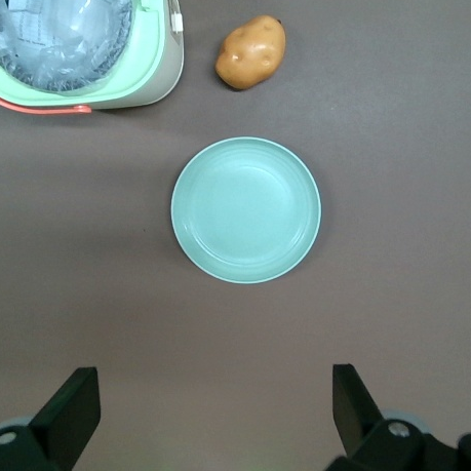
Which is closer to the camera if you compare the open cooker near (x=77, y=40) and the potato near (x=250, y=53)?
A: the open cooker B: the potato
A
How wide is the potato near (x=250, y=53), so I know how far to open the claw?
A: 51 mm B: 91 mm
B
